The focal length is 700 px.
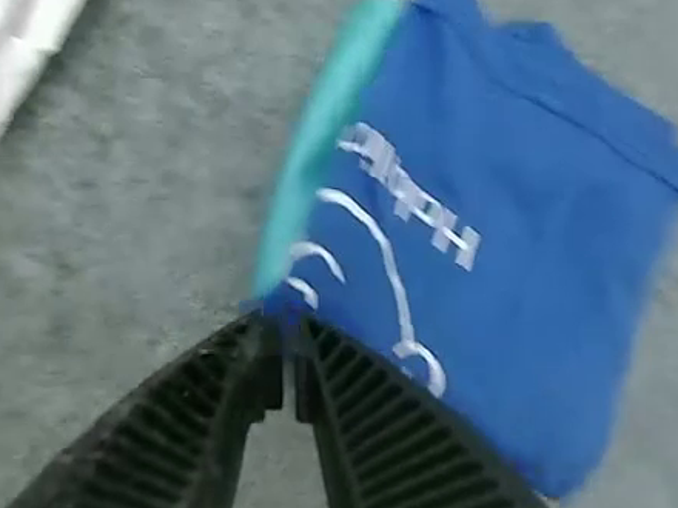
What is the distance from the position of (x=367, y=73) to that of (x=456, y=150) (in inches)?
1.94

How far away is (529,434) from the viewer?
28.8 cm

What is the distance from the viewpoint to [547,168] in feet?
1.024

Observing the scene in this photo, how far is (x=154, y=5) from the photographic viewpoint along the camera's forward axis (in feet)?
0.848

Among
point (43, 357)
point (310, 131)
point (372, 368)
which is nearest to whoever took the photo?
point (372, 368)

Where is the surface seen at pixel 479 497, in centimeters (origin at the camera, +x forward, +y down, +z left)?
(8.9, 3.1, -1.8)

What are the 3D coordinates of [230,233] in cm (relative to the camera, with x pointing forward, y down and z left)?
(26.4, -0.8, 4.1)

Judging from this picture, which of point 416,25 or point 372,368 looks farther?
point 416,25

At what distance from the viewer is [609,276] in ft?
1.048

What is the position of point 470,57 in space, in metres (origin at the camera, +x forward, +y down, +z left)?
(0.298, -0.083, -0.056)

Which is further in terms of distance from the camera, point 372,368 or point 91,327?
point 91,327

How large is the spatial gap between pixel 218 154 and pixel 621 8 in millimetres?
309

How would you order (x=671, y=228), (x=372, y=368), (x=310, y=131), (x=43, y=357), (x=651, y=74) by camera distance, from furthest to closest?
(x=651, y=74) > (x=671, y=228) > (x=310, y=131) > (x=43, y=357) > (x=372, y=368)

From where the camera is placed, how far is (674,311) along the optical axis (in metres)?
0.437

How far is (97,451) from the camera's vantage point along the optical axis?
9.5 cm

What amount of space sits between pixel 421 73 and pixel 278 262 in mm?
101

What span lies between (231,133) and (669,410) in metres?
0.314

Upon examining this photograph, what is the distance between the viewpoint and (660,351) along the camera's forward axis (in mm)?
423

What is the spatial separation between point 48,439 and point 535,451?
186 mm

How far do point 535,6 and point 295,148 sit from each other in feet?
0.650

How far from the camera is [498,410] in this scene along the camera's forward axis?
0.282 meters

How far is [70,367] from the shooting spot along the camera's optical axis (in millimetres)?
227

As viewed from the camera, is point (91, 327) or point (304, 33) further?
point (304, 33)
